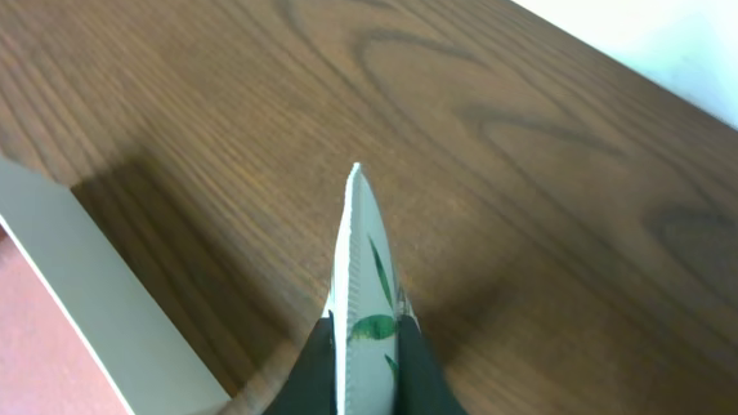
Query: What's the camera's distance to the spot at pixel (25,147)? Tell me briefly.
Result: The spot at pixel (25,147) is at a depth of 30.4 cm.
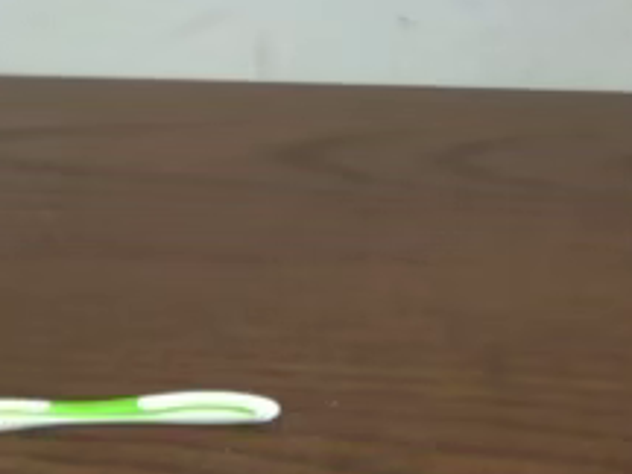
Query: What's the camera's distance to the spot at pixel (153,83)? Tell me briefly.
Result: The spot at pixel (153,83) is at a depth of 62.0 cm.
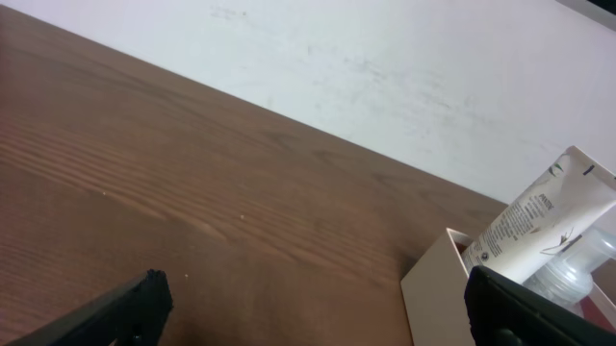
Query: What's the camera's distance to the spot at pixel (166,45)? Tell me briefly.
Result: The spot at pixel (166,45) is at a depth of 56.0 cm.
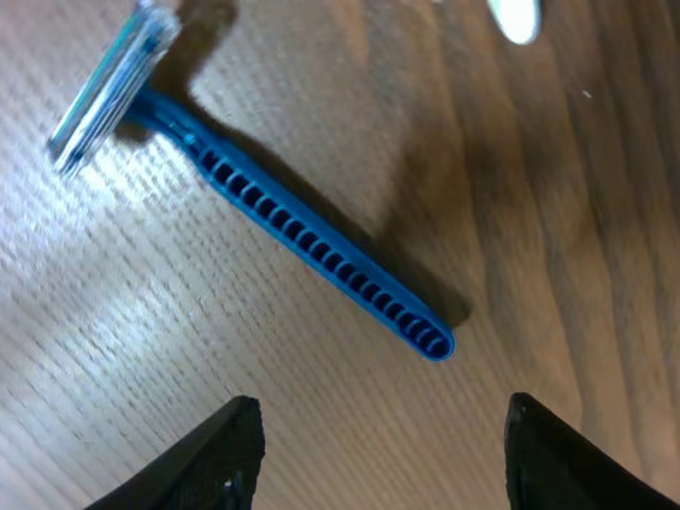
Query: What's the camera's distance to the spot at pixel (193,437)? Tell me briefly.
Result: The spot at pixel (193,437) is at a depth of 7.3 cm.
